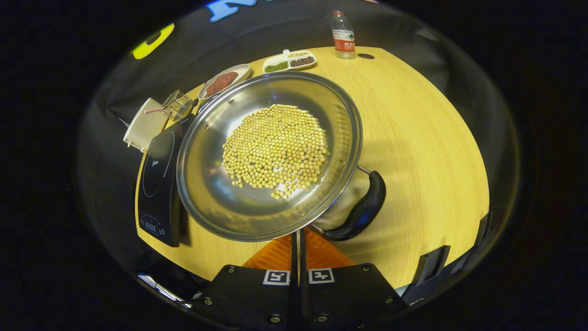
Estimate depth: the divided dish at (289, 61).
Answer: 33.4 cm
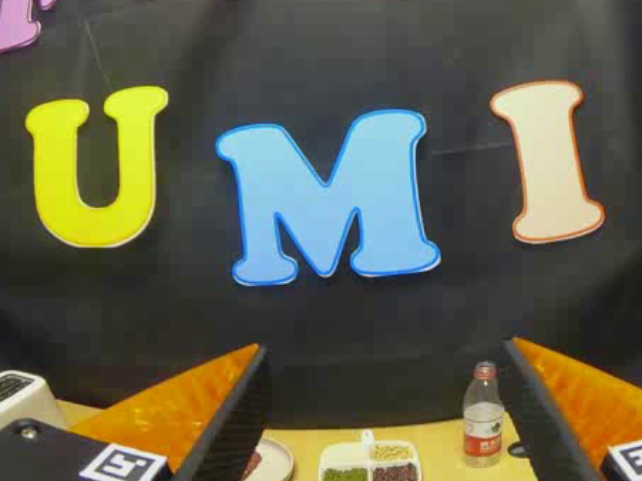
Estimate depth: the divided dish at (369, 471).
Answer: 64.5 cm
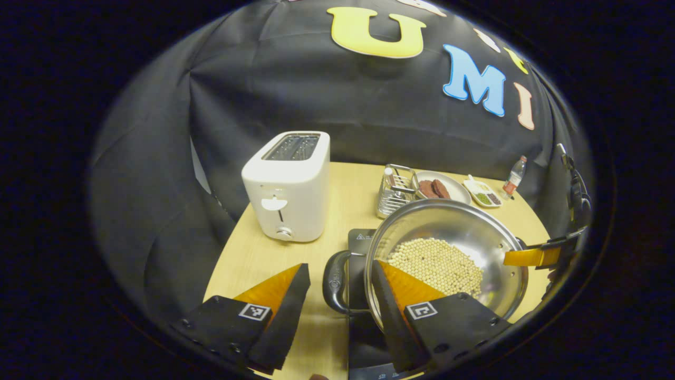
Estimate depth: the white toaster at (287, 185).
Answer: 21.9 cm
